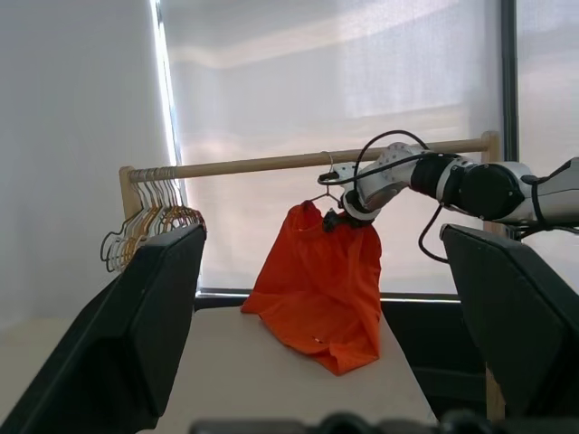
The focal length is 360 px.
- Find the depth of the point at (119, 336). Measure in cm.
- Around 6.0cm
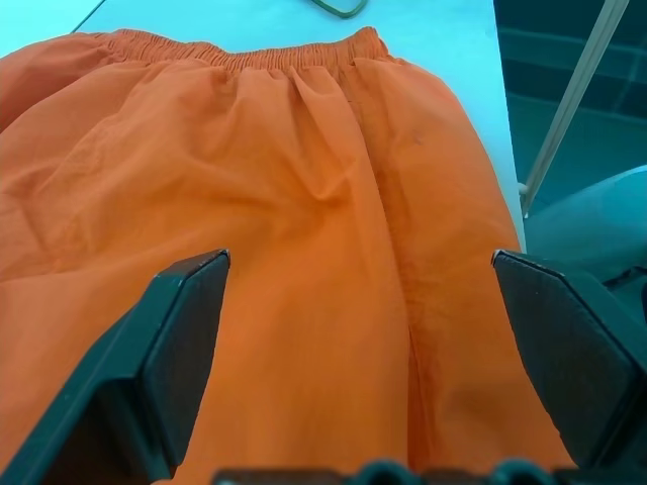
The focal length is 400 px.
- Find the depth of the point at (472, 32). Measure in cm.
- Around 30.1cm
